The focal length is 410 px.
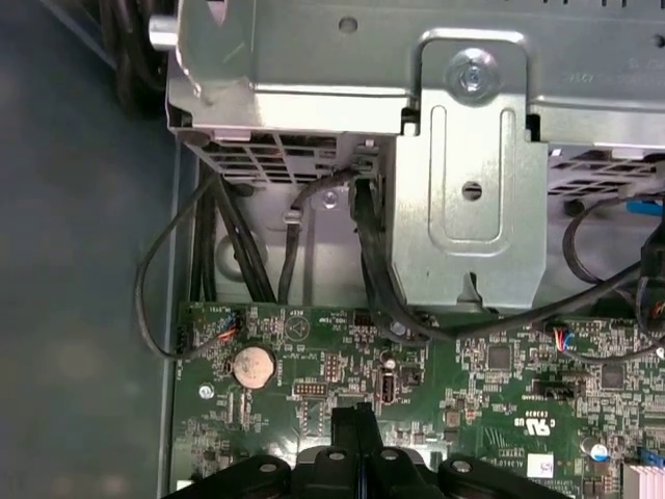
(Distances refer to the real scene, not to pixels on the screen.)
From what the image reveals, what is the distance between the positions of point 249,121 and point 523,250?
0.094 meters

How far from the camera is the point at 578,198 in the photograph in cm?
21.8

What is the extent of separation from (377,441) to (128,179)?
12.8 centimetres

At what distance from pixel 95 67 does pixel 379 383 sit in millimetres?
176

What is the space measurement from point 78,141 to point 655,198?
0.783 ft

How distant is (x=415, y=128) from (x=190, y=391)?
163 mm

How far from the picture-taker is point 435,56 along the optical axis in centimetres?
12.9

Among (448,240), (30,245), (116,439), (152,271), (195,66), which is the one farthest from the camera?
(152,271)

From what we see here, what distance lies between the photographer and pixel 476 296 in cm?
12.8

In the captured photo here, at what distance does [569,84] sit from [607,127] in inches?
0.72

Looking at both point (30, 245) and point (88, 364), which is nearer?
point (30, 245)

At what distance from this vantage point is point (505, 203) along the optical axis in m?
0.128

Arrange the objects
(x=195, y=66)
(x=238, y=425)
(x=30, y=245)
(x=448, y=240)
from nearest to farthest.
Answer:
1. (x=195, y=66)
2. (x=30, y=245)
3. (x=448, y=240)
4. (x=238, y=425)

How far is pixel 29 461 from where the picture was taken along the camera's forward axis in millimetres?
106

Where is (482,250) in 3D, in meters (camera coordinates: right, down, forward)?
(0.047, -0.001, 0.127)

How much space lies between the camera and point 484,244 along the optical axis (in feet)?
0.417

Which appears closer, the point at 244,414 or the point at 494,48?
the point at 494,48

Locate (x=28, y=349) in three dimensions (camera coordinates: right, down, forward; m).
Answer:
(-0.076, 0.024, 0.103)

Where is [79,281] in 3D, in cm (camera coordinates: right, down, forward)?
(-7.7, 0.8, 12.6)

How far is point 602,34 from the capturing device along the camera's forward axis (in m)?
0.130

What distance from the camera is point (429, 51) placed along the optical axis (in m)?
0.129

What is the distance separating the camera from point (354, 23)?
0.425ft
